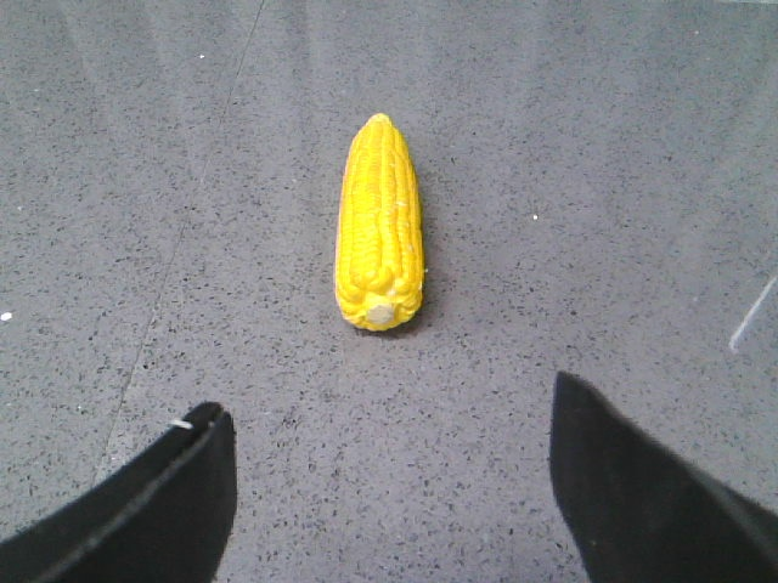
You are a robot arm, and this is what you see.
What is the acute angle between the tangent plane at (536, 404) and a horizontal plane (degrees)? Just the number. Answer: 0
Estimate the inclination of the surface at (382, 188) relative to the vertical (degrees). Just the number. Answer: 85
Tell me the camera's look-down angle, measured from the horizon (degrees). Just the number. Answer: 50
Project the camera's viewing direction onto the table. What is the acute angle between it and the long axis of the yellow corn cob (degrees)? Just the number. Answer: 3
